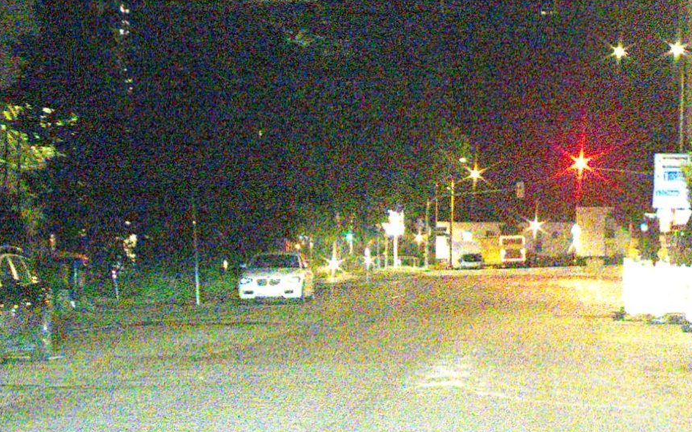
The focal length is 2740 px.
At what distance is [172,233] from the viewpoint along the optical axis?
253 feet

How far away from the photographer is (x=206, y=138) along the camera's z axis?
7977 cm

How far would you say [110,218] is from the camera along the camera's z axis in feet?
231

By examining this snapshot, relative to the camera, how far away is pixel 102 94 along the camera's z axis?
7858cm

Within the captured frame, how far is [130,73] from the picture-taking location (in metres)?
78.5

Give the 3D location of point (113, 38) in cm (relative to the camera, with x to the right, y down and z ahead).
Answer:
(-669, -507, 7888)

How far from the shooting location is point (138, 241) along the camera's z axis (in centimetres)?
7429

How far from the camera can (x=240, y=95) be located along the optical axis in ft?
258

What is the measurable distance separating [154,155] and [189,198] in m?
1.79

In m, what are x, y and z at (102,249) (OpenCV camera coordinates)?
(-5.48, 0.74, 61.87)

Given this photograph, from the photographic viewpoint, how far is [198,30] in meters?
79.2

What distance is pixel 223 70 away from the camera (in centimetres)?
7987

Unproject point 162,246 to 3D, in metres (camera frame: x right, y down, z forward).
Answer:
(-5.08, 0.83, 75.92)
